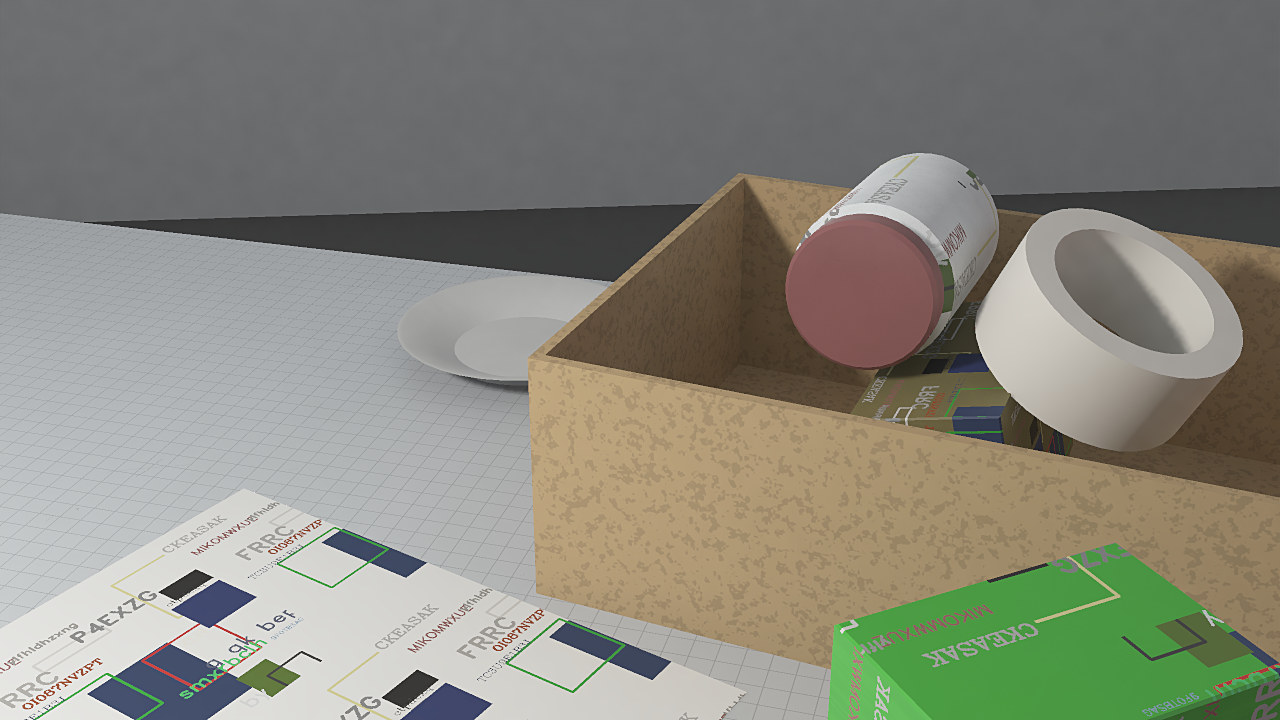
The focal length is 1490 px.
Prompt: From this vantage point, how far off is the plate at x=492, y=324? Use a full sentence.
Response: The picture puts the plate at x=492, y=324 at a depth of 93.8 centimetres.

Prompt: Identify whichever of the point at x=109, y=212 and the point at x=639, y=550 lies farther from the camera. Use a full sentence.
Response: Between the point at x=109, y=212 and the point at x=639, y=550, the one lying at greater depth is the point at x=109, y=212.

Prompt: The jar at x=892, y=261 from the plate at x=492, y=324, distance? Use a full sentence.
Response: A straight line from the jar at x=892, y=261 to the plate at x=492, y=324 would be 34.8 centimetres long.

